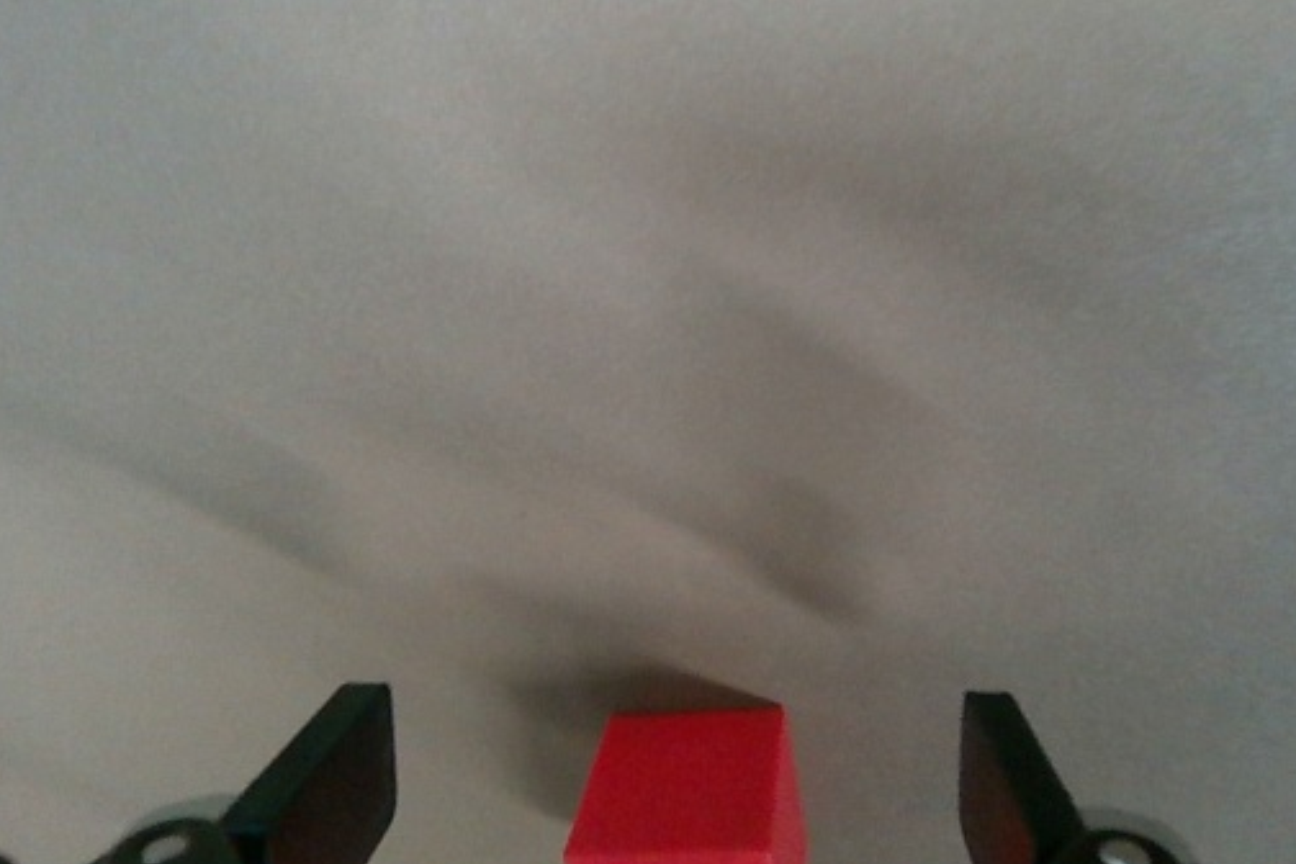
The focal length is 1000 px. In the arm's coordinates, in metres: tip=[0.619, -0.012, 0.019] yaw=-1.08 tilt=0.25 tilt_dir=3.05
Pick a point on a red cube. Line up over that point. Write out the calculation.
Red cube: at (690, 837)
Where the gripper would land: (678, 755)
Error right in the image: about 0.004 m
Error up in the image: about -0.002 m
Image right, in the arm's axes = (cos(yaw), sin(yaw)) = (cos(-1.08), sin(-1.08)) = (0.471, -0.882)
Image up, in the arm's axes = (-sin(yaw), cos(yaw)) = (0.882, 0.471)
Move = error right * image right + error up * image up = 0.004 * (0.471, -0.882) + (-0.002) * (0.882, 0.471) = (0.000, -0.004) m
Target = tip + move = (0.619, -0.012) + (0.000, -0.004) = (0.619, -0.016) m
Length of the move = sqrt(0.000^2 + (-0.004)^2) = 0.004 m
Lined up before the move (within 0.02 m)? 0.004 < 0.02, so yes
